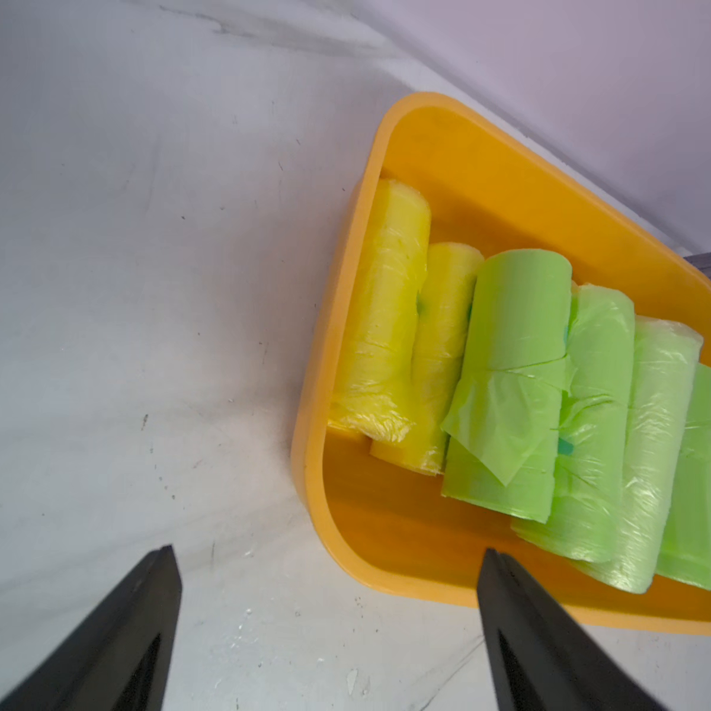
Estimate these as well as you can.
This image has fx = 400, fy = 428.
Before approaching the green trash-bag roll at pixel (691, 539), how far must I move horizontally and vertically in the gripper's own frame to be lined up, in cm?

20.6 cm right, then 11.3 cm down

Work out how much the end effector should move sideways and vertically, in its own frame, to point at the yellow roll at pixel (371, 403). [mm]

12 mm right, then 21 mm down

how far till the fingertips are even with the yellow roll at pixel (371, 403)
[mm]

roughly 100 mm

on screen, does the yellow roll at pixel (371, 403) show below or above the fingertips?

above

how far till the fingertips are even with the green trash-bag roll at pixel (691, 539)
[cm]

roughly 10.1 cm

